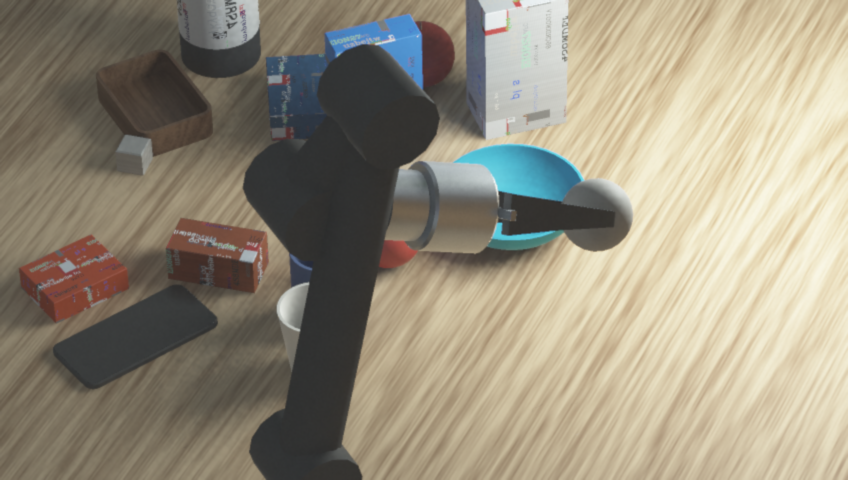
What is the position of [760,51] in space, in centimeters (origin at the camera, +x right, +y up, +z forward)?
(36.9, 20.7, 365.4)

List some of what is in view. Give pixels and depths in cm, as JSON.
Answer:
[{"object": "phone", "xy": [135, 336], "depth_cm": 331.2}]

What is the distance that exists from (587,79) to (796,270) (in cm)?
37.4

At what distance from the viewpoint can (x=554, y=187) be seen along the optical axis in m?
3.463

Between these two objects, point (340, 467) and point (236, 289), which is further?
point (236, 289)

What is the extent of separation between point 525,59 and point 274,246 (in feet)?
1.091

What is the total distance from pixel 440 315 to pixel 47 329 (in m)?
0.394

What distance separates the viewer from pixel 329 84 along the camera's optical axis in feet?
9.188

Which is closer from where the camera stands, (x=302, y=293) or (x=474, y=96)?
(x=302, y=293)

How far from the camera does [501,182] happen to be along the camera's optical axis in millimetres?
3478

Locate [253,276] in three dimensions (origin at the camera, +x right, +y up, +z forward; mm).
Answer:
(-172, -37, 3353)

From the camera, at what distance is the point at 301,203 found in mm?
2834

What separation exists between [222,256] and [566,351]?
1.180 ft

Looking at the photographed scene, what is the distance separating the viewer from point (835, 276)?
3374 mm

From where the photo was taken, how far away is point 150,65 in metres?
3.625

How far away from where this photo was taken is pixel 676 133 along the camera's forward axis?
3550mm

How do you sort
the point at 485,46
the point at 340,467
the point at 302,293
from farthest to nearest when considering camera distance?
the point at 485,46 → the point at 302,293 → the point at 340,467

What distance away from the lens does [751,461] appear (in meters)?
3.177
